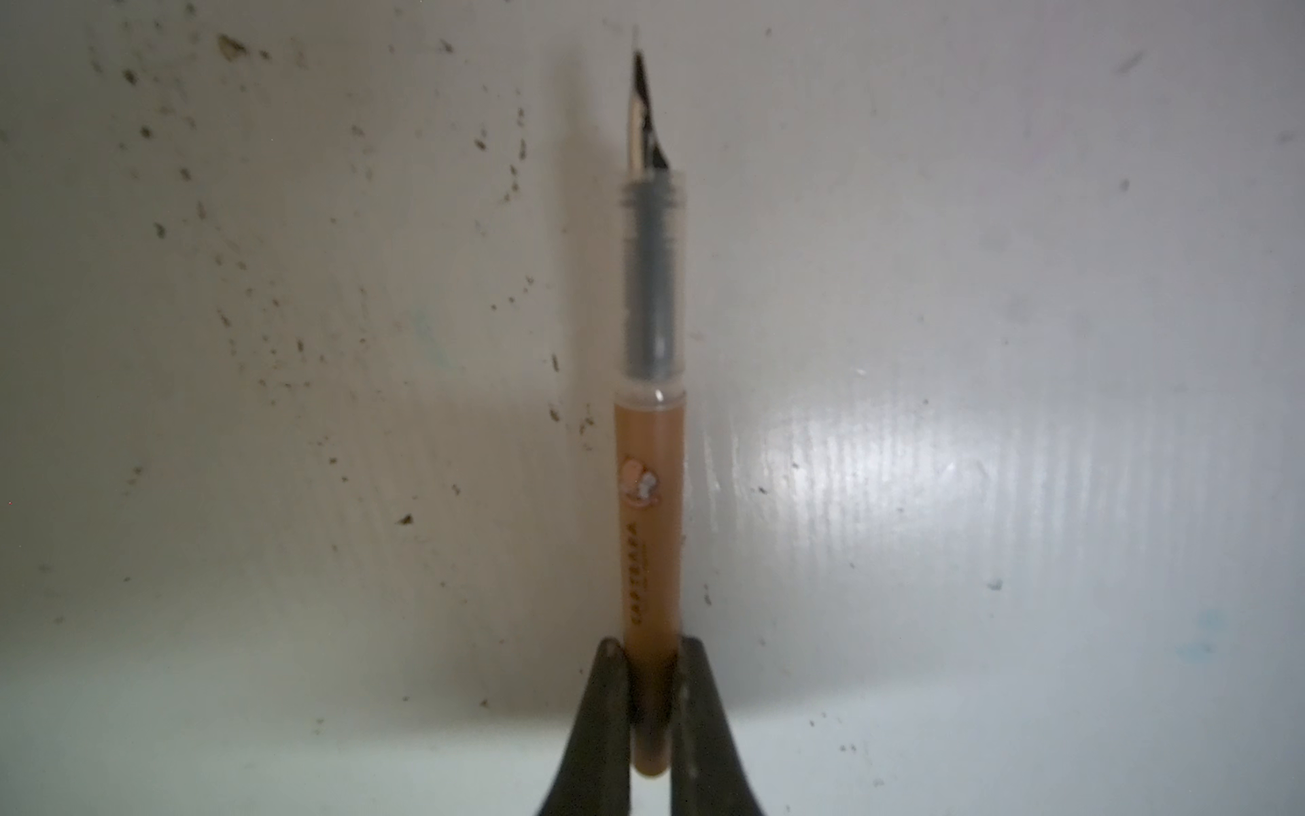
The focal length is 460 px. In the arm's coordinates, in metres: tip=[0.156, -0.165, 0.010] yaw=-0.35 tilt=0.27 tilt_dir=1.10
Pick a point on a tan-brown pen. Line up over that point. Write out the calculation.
Tan-brown pen: at (650, 495)
Where the gripper would land: (648, 670)
Gap right in the image: about 0.000 m
Gap up in the image: about 0.039 m
Image right, in the arm's axes = (cos(yaw), sin(yaw)) = (cos(-0.35), sin(-0.35)) = (0.939, -0.343)
Image up, in the arm's axes = (-sin(yaw), cos(yaw)) = (0.343, 0.939)
Move = gap right * image right + gap up * image up = 0.000 * (0.939, -0.343) + 0.039 * (0.343, 0.939) = (0.013, 0.037) m
New position = tip + move = (0.156, -0.165) + (0.013, 0.037) = (0.169, -0.128) m
Distance to move = sqrt(0.013^2 + 0.037^2) = 0.039 m
Lined up already (within 0.02 m)? 0.039 >= 0.02, so no
